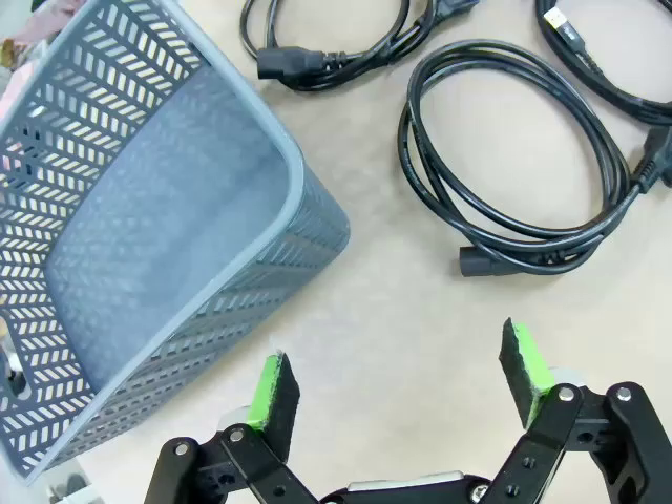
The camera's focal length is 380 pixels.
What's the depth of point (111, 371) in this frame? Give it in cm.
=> 28.9 cm
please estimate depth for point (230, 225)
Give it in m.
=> 0.265 m
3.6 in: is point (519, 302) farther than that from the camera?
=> yes
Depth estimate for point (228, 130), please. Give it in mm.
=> 270 mm
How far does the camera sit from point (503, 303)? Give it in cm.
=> 21.9 cm
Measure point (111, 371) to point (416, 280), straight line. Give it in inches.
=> 10.7 in
